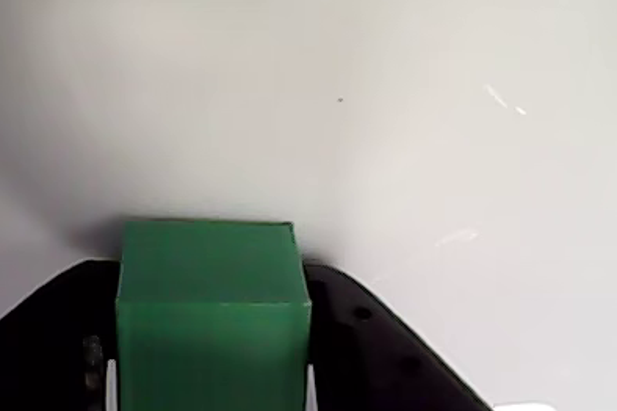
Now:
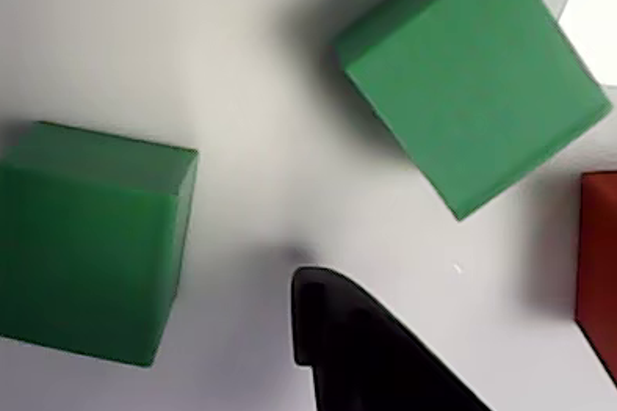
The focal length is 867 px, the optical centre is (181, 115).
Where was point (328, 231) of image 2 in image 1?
out of view
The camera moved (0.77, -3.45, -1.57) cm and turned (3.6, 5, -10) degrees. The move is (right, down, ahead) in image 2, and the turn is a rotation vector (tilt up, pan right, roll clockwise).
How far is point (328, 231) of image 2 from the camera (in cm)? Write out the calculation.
Same point in image 1: out of view, so can't triangulate
Depth ≈ 10.4 cm
